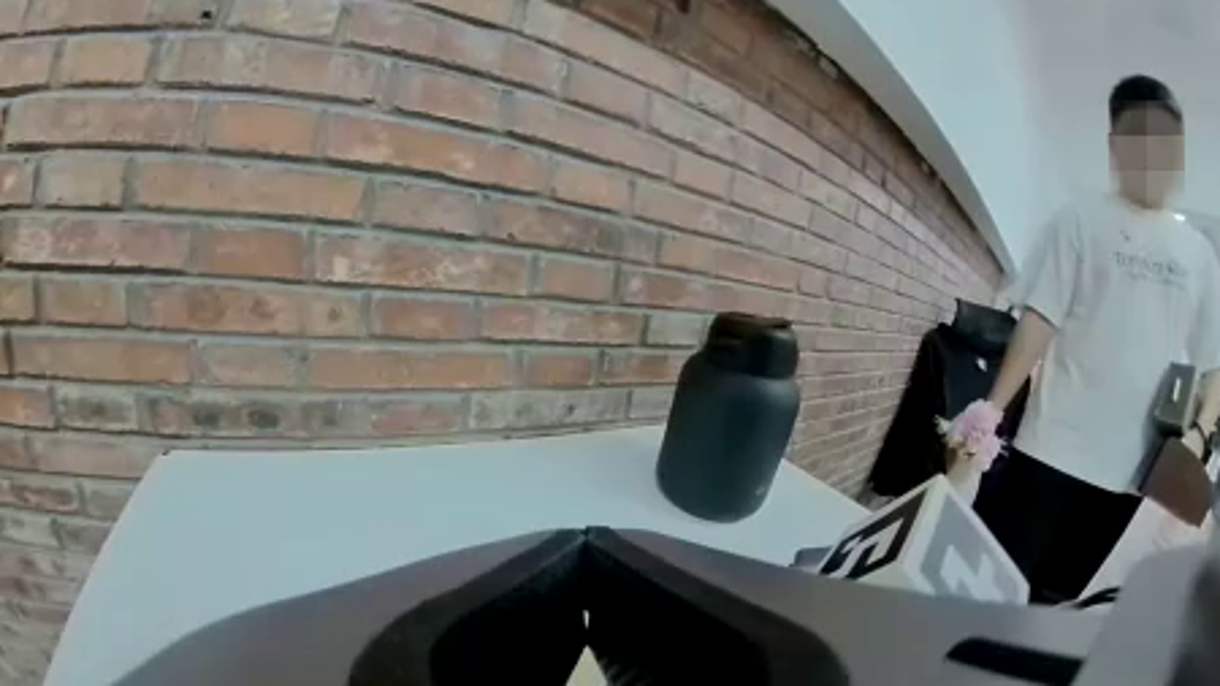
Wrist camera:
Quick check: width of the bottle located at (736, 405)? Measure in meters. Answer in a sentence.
The width across the bottle located at (736, 405) works out to 0.128 meters.

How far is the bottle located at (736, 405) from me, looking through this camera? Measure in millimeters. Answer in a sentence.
From the lens, the bottle located at (736, 405) is about 387 millimeters away.

